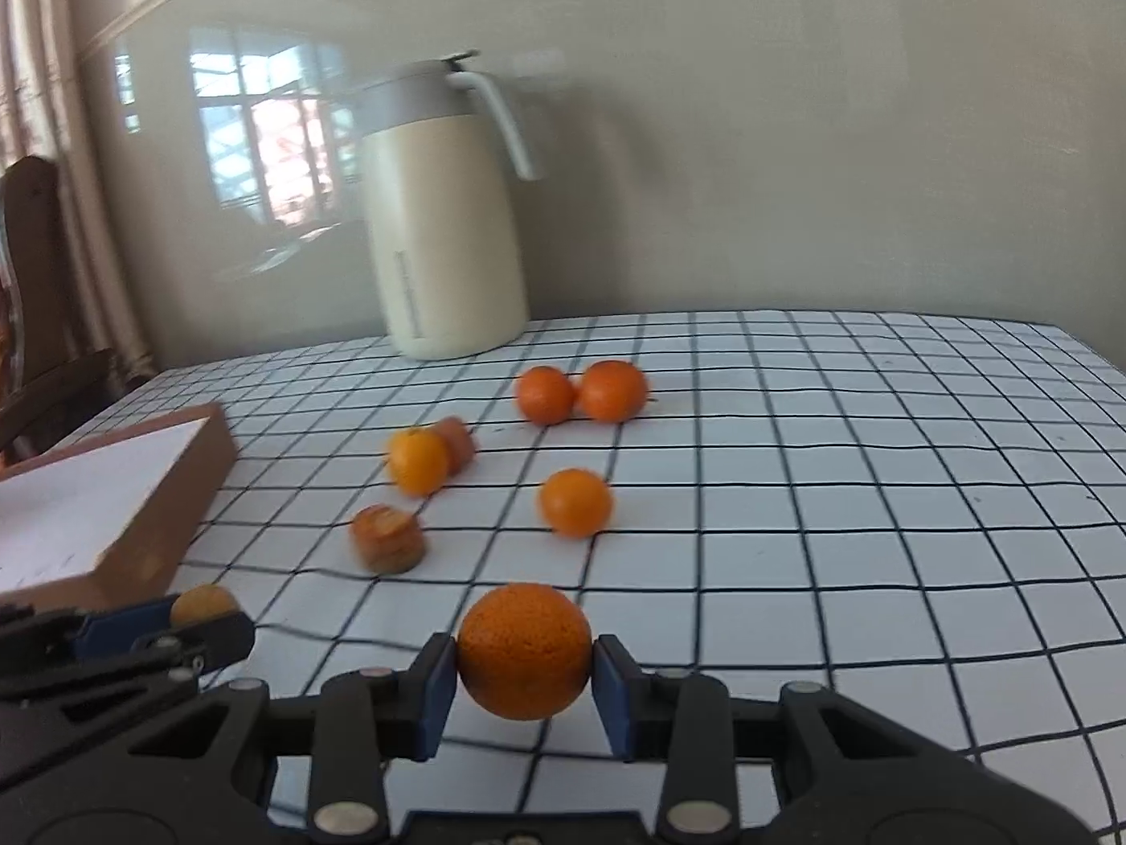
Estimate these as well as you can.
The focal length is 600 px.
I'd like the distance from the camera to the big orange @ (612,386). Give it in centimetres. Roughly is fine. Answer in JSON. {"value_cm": 35}
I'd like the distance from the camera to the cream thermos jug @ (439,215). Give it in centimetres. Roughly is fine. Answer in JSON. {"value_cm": 46}
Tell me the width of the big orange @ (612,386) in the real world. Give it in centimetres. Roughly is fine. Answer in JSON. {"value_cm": 4}
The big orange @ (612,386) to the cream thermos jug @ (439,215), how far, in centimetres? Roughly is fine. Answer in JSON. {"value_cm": 24}
